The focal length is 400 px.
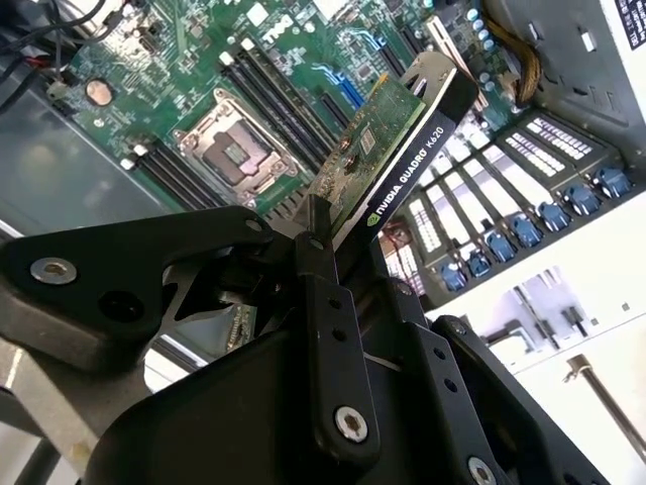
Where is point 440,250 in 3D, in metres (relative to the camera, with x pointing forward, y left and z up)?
(0.312, -0.093, -0.007)

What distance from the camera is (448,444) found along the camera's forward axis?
66 mm

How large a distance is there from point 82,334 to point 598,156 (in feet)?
1.026

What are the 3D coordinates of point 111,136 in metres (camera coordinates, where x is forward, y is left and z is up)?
(0.361, 0.192, 0.096)

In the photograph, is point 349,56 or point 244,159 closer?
point 349,56

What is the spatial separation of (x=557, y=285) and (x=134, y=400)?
51.5cm

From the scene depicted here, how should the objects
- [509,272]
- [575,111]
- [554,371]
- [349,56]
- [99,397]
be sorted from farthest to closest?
[554,371], [349,56], [575,111], [509,272], [99,397]

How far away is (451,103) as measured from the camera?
12.0cm

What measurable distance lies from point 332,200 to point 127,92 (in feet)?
0.924

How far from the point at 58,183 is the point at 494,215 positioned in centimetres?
33.4

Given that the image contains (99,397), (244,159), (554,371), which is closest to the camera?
(99,397)

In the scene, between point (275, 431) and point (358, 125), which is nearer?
point (275, 431)

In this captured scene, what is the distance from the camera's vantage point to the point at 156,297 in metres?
0.072

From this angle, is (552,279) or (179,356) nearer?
(179,356)

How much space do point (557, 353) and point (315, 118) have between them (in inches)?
18.51

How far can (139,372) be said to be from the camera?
70mm

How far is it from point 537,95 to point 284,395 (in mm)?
359

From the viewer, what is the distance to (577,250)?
0.252 meters

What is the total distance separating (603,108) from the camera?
24.9 centimetres

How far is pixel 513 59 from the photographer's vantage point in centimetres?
31.8

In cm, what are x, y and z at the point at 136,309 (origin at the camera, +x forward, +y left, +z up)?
(7.0, 3.3, -1.2)

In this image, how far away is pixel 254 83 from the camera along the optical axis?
33.5cm

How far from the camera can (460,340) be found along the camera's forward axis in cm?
10.6
